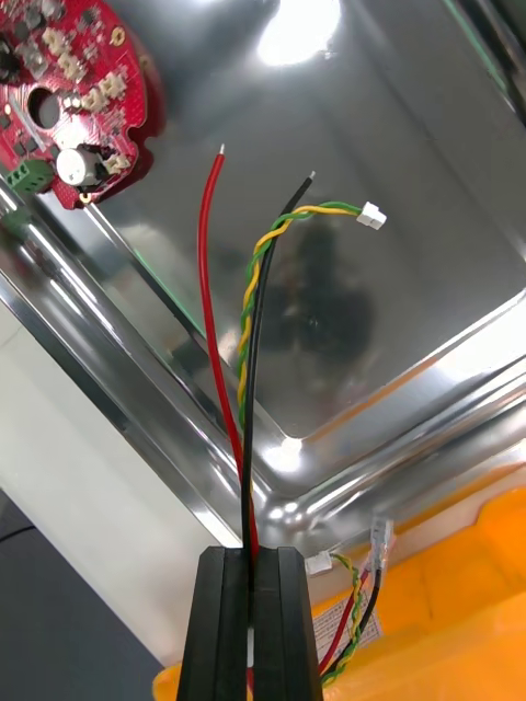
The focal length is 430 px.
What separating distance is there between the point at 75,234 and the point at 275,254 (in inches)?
4.13

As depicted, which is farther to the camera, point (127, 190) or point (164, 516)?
point (164, 516)

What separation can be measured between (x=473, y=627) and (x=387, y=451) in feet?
0.272

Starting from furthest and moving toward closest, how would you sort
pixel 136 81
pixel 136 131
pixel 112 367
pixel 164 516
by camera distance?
pixel 164 516
pixel 112 367
pixel 136 131
pixel 136 81

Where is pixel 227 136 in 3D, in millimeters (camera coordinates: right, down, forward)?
(-12, -100, 201)

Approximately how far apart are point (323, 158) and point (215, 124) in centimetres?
5.3

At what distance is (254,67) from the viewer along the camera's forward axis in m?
0.192

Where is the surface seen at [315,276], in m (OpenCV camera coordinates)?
(0.030, -0.036, 0.213)

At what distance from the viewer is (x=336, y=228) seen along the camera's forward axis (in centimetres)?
20.5

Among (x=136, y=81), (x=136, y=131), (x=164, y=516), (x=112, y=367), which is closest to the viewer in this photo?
(x=136, y=81)

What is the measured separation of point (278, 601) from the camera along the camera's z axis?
0.295ft

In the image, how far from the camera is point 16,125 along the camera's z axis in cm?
20.6

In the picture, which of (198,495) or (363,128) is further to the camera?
(198,495)

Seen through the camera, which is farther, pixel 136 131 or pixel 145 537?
pixel 145 537

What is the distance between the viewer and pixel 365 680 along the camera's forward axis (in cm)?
19.1

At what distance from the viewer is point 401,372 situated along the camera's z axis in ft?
0.721

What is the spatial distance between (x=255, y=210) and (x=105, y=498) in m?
0.194

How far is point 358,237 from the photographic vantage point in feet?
0.672

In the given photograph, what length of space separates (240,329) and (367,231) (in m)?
0.078

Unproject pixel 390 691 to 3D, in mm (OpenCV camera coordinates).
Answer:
(61, 153, 191)

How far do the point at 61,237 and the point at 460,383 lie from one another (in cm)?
21.8

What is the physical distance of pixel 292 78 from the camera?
0.626 feet

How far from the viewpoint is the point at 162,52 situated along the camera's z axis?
7.67 inches
